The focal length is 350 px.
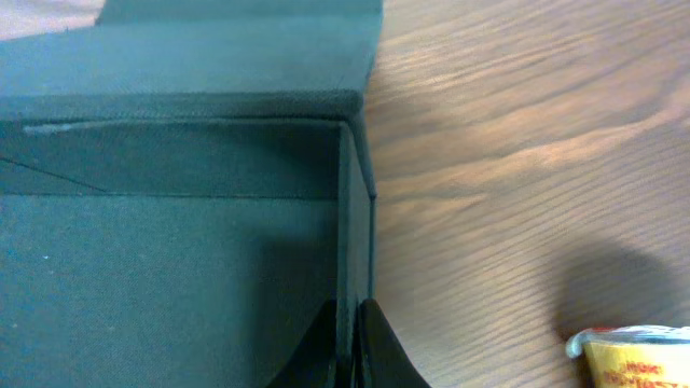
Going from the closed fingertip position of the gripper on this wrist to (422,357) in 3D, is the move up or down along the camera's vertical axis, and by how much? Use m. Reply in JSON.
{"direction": "down", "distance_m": 0.047}

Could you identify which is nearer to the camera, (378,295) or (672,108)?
(378,295)

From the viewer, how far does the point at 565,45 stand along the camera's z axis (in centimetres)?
24.3

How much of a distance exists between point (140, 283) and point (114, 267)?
16mm

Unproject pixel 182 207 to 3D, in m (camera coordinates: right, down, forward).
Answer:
(-0.082, 0.006, 0.175)

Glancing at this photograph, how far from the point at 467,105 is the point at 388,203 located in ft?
0.28

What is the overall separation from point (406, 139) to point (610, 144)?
12.7cm

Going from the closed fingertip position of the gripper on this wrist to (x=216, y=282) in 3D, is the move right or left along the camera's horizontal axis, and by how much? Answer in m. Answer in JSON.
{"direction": "left", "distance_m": 0.062}

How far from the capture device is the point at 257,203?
170 millimetres

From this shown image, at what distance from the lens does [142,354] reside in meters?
0.16

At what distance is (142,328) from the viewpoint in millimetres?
165

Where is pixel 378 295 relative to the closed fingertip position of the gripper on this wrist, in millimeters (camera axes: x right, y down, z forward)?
(18, 19, 89)

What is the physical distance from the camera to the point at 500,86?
23.1cm

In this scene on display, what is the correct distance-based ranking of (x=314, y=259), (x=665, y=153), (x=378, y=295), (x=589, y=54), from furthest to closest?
(x=589, y=54), (x=665, y=153), (x=378, y=295), (x=314, y=259)

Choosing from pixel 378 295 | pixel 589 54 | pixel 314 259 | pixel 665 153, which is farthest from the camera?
pixel 589 54

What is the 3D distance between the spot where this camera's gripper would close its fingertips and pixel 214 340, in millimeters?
95

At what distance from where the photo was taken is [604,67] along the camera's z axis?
0.778 feet

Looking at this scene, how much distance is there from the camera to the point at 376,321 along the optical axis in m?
0.08

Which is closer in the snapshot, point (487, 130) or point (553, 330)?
point (553, 330)

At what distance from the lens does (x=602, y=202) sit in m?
0.20

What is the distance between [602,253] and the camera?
0.19 meters

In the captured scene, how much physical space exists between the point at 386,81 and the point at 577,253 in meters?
0.15

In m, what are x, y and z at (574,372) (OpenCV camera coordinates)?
(0.112, 0.088, 0.171)

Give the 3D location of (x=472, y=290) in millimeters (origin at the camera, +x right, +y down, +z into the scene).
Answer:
(66, 50, 185)

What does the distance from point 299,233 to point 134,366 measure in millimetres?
98

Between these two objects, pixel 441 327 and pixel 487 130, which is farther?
pixel 487 130

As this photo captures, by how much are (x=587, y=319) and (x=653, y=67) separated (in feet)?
0.60
